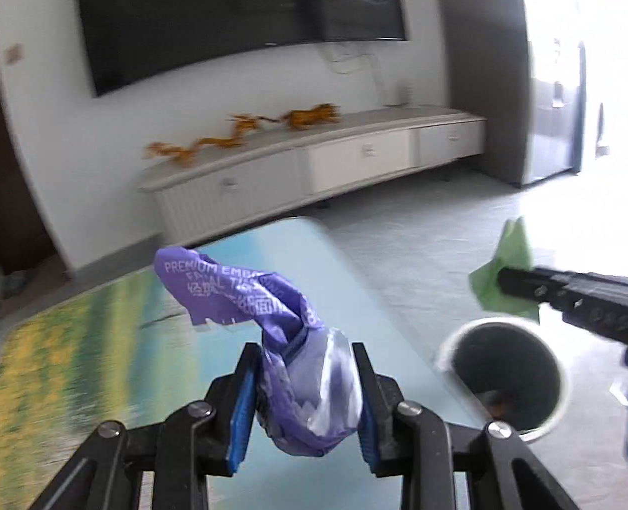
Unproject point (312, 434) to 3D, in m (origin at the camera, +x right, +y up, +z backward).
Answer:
(0.000, -0.053, -0.080)

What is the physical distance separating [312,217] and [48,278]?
1.696 m

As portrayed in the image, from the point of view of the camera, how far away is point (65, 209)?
109.8cm

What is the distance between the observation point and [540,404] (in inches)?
15.82

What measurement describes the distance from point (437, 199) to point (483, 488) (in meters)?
1.583

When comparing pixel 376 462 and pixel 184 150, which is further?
pixel 184 150

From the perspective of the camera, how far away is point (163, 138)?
3.837ft

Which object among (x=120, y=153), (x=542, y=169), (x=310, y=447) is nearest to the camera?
(x=310, y=447)

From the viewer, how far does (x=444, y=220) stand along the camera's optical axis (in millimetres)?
1301

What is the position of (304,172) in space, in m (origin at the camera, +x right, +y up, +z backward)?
(-0.039, 0.346, -1.258)

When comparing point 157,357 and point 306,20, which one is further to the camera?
point 306,20

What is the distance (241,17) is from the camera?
100.5 centimetres

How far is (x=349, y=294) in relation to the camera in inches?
12.36

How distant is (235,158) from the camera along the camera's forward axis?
110.0 cm

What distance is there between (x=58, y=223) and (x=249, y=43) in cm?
122.9

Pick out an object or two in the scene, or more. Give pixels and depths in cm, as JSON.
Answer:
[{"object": "round bin", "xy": [507, 374], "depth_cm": 49.9}, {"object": "landscape-printed table", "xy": [119, 349], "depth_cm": 28.3}, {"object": "wrapper", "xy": [305, 379], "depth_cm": 8.9}]

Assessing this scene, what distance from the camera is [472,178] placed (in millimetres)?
1659

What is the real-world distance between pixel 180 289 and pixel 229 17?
1.387 m
